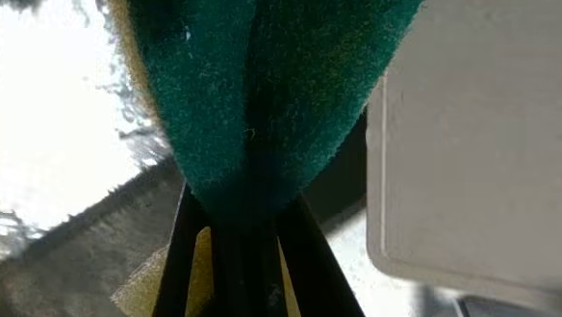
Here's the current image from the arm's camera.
- the spot at (86, 92) z-depth: 51.7 cm
- Euclidean the spot at (53, 171)–the spot at (10, 314): 12.4 cm
- d(the spot at (0, 210), the spot at (72, 219)): 6.1 cm
